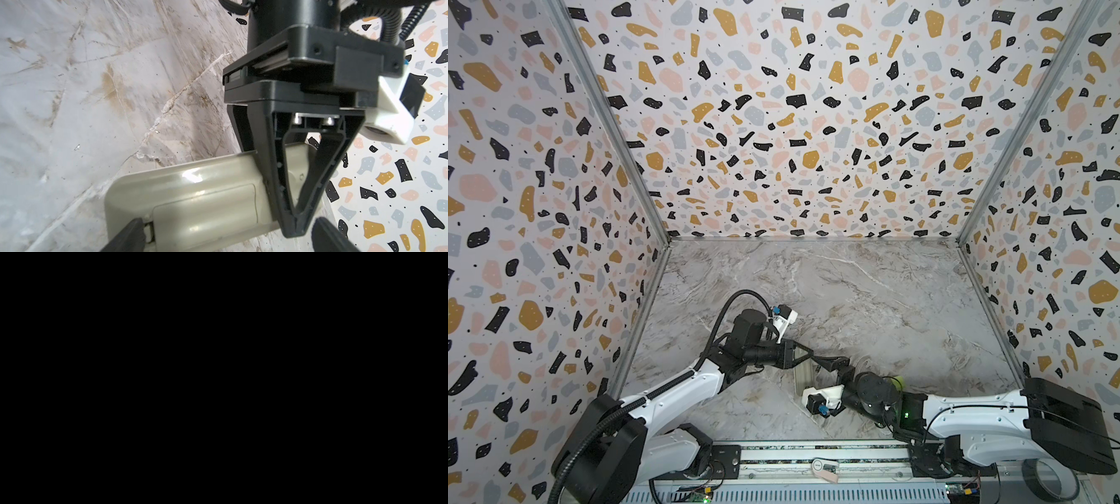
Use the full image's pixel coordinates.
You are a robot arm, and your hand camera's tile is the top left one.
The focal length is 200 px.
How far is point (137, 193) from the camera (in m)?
0.098
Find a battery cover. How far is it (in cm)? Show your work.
Pixel: (205, 213)
Opposite edges: (154, 232), (255, 208)
Size in the image = √((255 - 154)² + (232 - 208)²) = 104 px
Actual size ≈ 5.4 cm
Depth = focal length · actual size / size in the image = 200 · 5.4 / 104 = 10.4 cm
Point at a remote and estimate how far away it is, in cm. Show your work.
Pixel: (185, 176)
Opposite edges: (108, 229), (263, 181)
Size in the image = √((263 - 108)² + (229 - 181)²) = 162 px
Actual size ≈ 8.3 cm
Depth = focal length · actual size / size in the image = 200 · 8.3 / 162 = 10.2 cm
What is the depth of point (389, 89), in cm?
13.3
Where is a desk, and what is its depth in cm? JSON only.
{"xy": [42, 93], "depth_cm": 17.3}
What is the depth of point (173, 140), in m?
0.256
